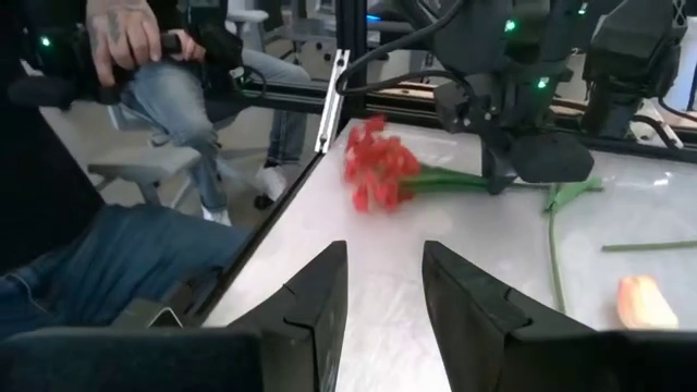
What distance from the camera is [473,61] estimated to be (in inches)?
10.36

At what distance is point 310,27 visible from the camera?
290.5 cm

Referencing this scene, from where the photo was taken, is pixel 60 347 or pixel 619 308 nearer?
pixel 60 347

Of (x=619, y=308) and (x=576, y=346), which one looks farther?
(x=619, y=308)

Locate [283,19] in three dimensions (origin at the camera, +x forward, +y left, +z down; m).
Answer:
(2.856, 0.578, -1.452)

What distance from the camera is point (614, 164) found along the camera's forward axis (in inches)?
17.67

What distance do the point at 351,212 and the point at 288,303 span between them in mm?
326

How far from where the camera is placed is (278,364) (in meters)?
0.042

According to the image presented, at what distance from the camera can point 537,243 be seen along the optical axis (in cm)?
34.8

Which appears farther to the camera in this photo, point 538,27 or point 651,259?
point 651,259

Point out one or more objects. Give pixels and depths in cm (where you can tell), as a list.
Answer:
- bloom [380,172]: 41.0 cm
- seated person [163,65]

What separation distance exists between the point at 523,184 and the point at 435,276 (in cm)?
37.8

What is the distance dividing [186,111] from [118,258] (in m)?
0.856

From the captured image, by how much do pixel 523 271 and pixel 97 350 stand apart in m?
0.344

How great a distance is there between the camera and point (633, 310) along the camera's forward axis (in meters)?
0.264

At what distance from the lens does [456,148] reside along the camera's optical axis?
49.0 centimetres

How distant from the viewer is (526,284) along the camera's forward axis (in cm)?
31.1

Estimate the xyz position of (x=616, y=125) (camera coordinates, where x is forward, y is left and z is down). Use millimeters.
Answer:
(456, -344, -93)
